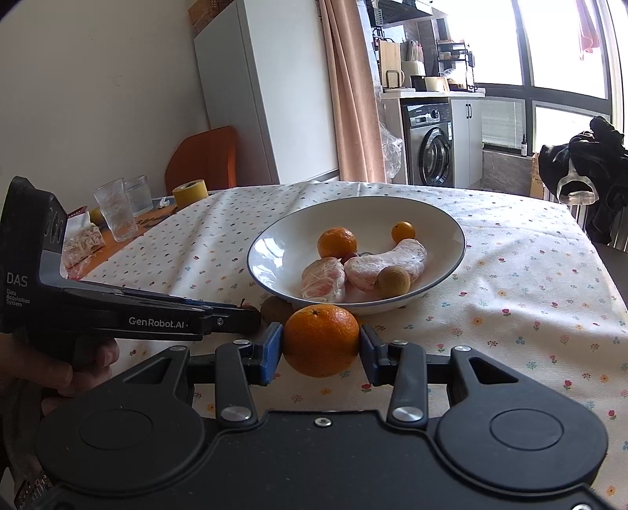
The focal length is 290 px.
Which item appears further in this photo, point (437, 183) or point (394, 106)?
point (437, 183)

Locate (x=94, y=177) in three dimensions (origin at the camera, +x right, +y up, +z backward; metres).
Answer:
(-1.040, 0.372, -0.994)

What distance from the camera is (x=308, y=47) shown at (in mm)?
978

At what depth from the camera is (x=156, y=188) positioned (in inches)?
48.97

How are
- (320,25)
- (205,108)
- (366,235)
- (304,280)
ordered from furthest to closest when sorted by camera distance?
1. (205,108)
2. (320,25)
3. (366,235)
4. (304,280)

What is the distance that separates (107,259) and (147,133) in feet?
3.283

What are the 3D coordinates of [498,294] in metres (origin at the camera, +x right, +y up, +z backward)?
(0.152, -0.030, -0.218)

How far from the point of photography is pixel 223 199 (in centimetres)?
57.5

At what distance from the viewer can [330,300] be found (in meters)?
0.215

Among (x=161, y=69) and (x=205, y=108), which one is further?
(x=205, y=108)

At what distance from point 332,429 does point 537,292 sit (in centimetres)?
24.4

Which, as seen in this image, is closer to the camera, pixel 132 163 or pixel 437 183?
pixel 132 163

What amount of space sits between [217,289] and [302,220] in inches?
4.97

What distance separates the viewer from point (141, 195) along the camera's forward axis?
0.671 metres

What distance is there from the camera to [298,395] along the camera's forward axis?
0.571 feet

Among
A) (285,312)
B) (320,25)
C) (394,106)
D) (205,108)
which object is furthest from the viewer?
(394,106)

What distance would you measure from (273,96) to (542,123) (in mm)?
2333

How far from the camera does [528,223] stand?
0.308m

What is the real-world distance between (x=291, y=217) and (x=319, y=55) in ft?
3.494

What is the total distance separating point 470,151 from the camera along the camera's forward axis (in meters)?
2.110

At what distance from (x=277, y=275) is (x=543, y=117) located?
108.67 inches

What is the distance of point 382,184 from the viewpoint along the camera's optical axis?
1.665 feet

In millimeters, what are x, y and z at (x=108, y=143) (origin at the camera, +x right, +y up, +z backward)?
(-979, 530, -1000)
